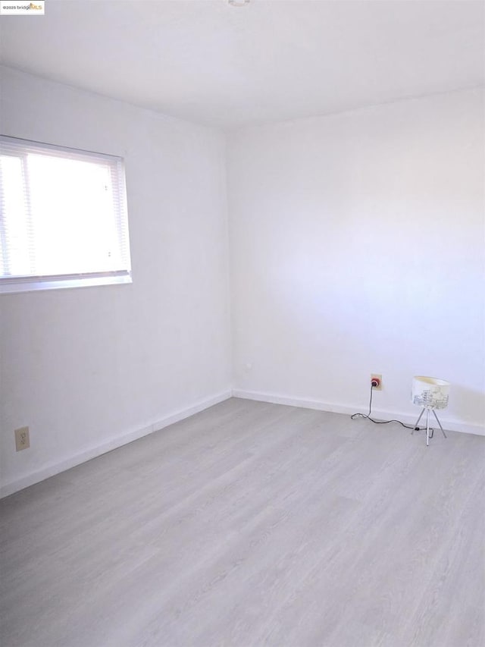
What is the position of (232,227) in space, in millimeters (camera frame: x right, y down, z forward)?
(-94, -881, 4590)

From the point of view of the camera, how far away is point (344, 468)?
3.14m

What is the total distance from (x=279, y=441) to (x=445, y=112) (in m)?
2.61

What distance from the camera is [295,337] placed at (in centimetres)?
436

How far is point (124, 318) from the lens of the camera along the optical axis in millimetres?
3559

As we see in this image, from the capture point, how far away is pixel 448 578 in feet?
6.84

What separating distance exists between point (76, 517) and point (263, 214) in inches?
112

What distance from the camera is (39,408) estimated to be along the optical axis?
3006mm

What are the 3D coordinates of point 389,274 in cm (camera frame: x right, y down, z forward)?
(113, -37, 385)

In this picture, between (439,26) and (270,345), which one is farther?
(270,345)

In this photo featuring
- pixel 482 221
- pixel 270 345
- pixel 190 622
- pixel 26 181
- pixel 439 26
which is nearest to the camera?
pixel 190 622

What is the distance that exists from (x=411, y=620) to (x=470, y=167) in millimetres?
2876

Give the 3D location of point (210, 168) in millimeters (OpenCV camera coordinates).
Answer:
(-281, -1355, 4340)

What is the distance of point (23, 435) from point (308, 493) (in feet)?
5.57

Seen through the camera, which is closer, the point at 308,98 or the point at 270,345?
the point at 308,98

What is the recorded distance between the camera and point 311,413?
4.20 metres

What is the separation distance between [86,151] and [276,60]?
1.34m

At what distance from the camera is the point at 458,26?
2.39 meters

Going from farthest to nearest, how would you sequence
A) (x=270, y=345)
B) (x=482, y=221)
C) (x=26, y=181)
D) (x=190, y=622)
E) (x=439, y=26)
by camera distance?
(x=270, y=345) → (x=482, y=221) → (x=26, y=181) → (x=439, y=26) → (x=190, y=622)

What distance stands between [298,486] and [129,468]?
1.10 metres

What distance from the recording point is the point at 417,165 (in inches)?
144

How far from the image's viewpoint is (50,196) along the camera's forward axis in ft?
10.1
